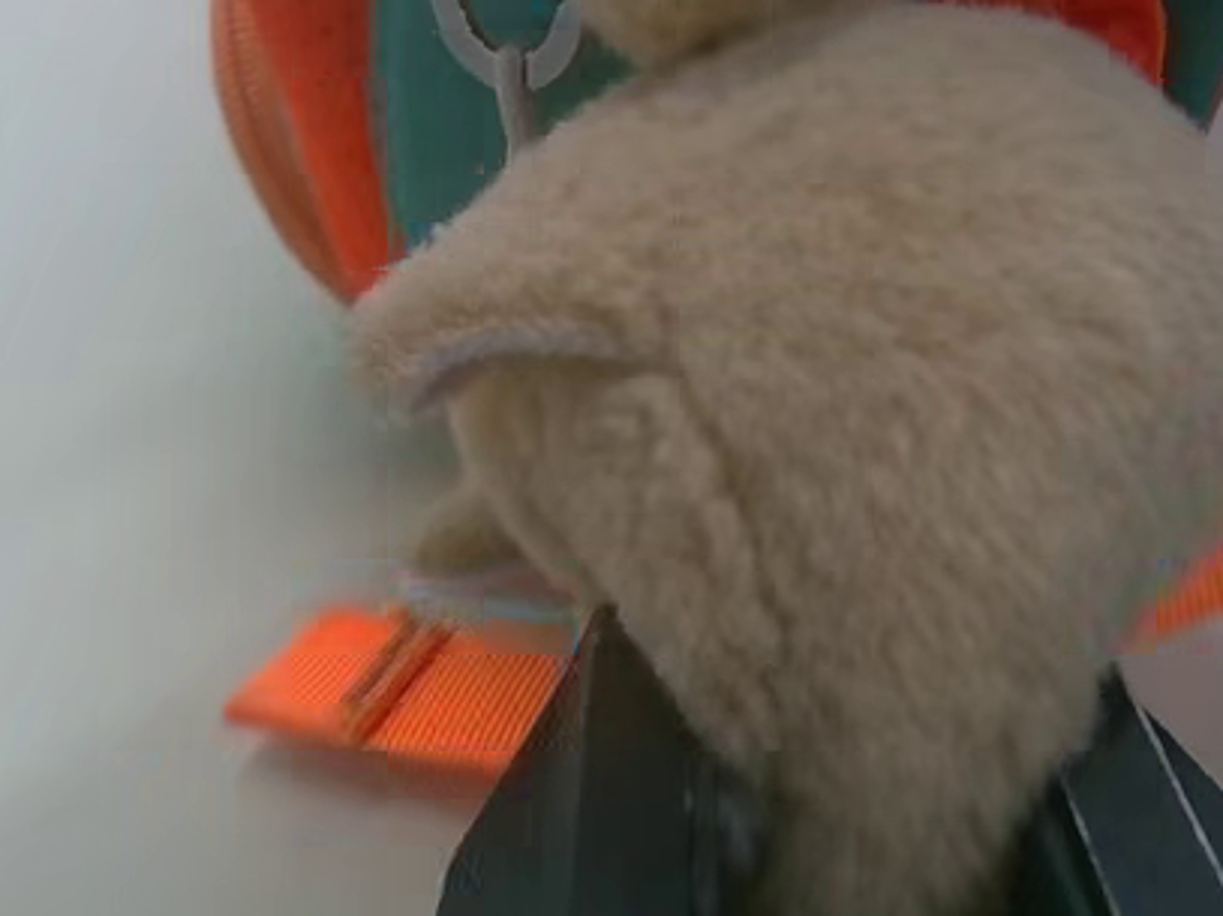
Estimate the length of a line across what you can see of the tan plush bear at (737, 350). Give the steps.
Actual span: about 5.2 cm
Edge pixels: (479, 195), (1156, 602)
Span in the image = sqrt((1156 - 479)^2 + (602 - 195)^2) = 790 px
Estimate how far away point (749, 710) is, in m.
0.065
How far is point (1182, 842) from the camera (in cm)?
6.4
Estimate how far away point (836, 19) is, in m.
0.080
